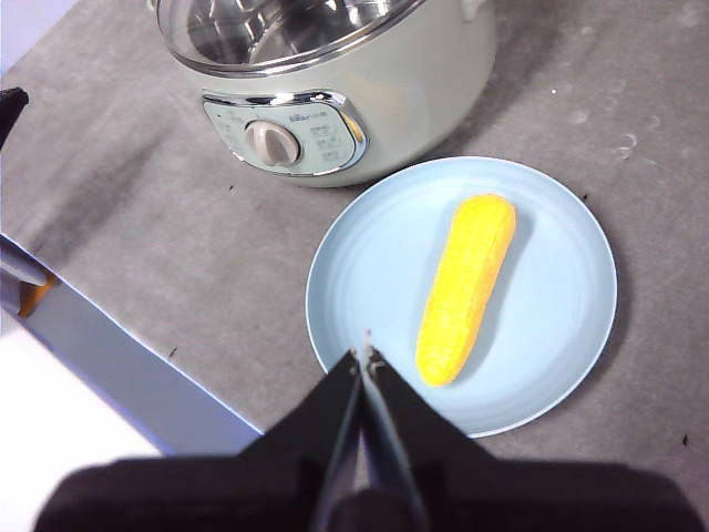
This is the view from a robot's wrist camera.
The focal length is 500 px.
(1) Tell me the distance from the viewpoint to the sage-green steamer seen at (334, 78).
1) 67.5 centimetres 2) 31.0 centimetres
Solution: 2
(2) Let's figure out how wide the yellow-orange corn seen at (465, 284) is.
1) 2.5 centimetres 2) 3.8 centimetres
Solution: 2
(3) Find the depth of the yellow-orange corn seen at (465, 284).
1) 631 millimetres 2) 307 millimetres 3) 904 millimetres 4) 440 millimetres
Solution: 2
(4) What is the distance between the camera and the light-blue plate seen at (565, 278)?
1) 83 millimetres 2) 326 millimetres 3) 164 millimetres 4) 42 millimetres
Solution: 2
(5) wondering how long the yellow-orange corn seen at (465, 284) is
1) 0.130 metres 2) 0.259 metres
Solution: 1
